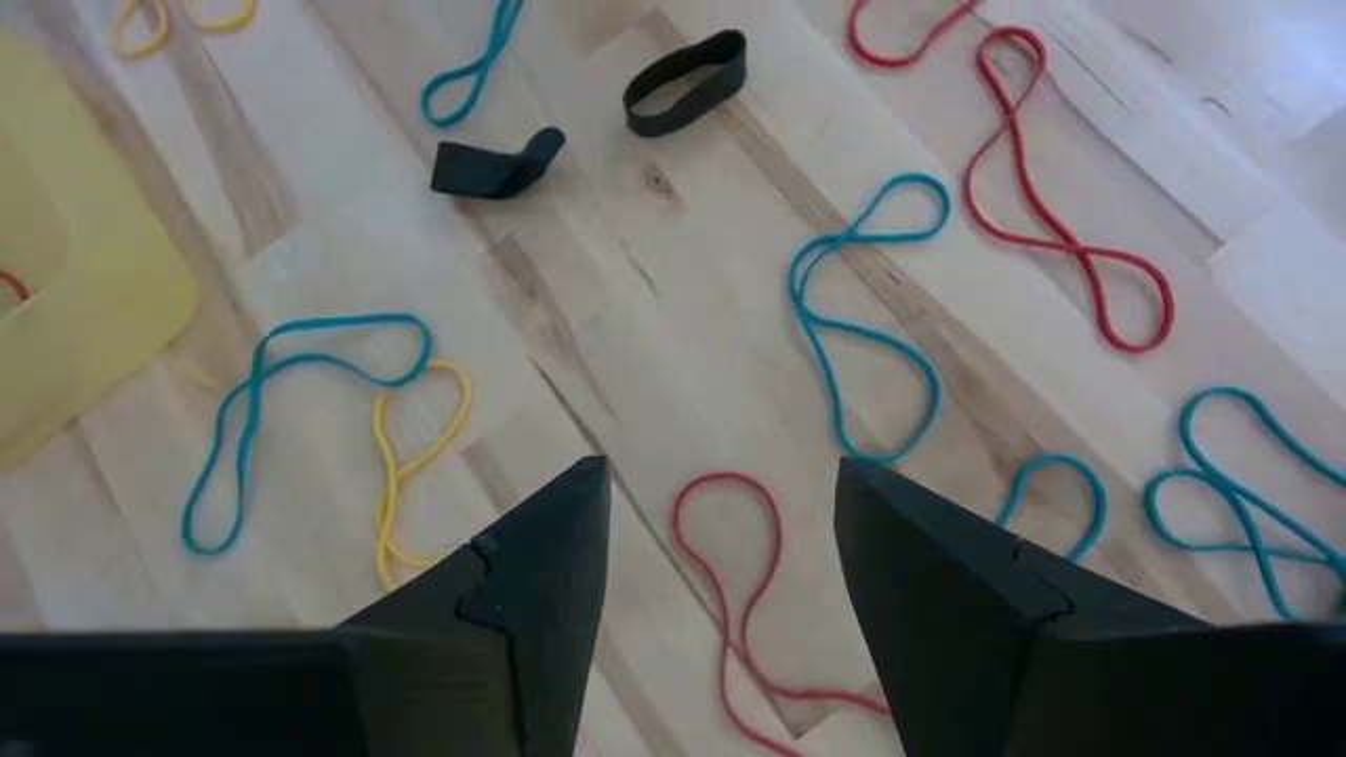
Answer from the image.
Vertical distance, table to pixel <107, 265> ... 0.042 m.
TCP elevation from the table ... 0.146 m.
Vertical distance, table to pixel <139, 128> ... 0.000 m.
